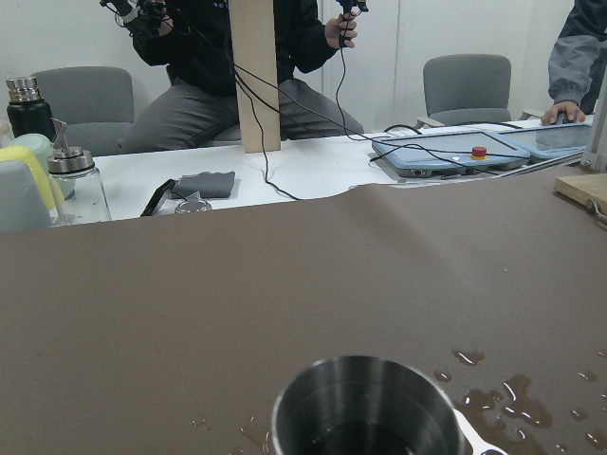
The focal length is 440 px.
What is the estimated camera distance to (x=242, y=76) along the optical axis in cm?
103.7

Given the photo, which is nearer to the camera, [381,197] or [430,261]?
[430,261]

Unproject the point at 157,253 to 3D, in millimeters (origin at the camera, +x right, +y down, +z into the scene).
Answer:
(-143, 23, 432)

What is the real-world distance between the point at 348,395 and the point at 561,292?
0.287 m

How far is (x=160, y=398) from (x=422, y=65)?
2.512 metres

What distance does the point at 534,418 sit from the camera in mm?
248

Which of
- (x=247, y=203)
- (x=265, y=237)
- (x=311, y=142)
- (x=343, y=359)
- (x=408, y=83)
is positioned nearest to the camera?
(x=343, y=359)

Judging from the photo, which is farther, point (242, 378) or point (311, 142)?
point (311, 142)

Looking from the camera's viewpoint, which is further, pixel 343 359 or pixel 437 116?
pixel 437 116

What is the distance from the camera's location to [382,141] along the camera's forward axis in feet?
3.468

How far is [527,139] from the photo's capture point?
3.449 ft

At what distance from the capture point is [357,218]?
49.2cm

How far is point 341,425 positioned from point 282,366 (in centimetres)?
14.6

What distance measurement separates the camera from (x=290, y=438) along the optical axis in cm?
13.1

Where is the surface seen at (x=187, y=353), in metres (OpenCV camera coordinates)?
(-0.080, 0.085, 0.303)

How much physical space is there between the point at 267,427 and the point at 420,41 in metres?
2.507

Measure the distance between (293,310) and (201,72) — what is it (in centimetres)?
116.0

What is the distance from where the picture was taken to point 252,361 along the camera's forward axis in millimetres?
295

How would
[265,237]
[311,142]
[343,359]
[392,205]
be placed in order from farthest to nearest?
[311,142], [392,205], [265,237], [343,359]

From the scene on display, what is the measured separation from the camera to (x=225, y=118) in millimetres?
1362

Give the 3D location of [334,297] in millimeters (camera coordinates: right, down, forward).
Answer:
(25, 55, 359)

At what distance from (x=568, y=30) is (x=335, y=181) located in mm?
1079

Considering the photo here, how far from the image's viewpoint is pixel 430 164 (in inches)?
35.37
